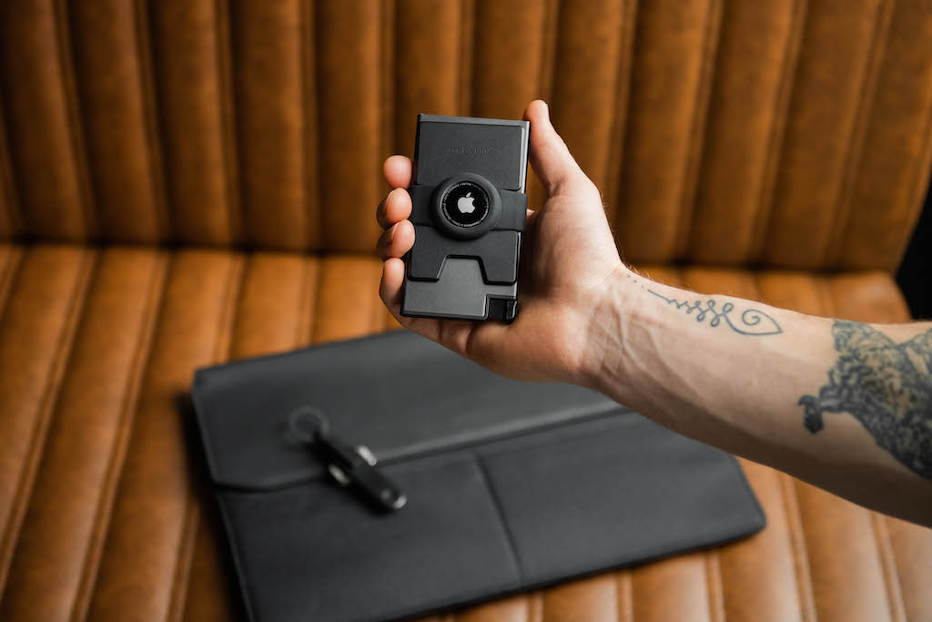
The span of the airtag holder at (466, 206) from edge to edge is 0.036 meters.
The estimated depth of the airtag holder at (466, 206) from the camera is 0.606 meters.
